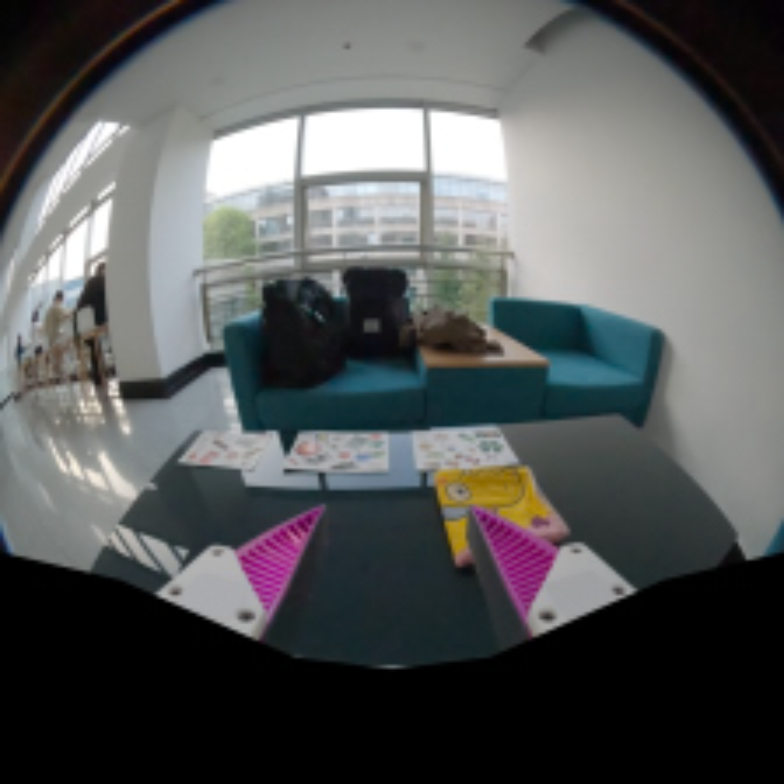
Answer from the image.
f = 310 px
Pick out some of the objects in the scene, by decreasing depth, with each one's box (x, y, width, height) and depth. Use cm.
1. black backpack: [343, 266, 67, 91], 136.7 cm
2. teal sofa: [490, 298, 172, 129], 131.9 cm
3. brown bag: [413, 304, 91, 50], 106.9 cm
4. teal sofa: [224, 312, 322, 118], 101.6 cm
5. black backpack: [262, 276, 84, 112], 98.3 cm
6. white sticker sheet: [413, 427, 105, 45], 63.3 cm
7. white sticker sheet: [284, 430, 104, 42], 62.8 cm
8. white sticker sheet: [178, 430, 95, 39], 61.4 cm
9. yellow cartoon pouch: [434, 466, 136, 101], 46.0 cm

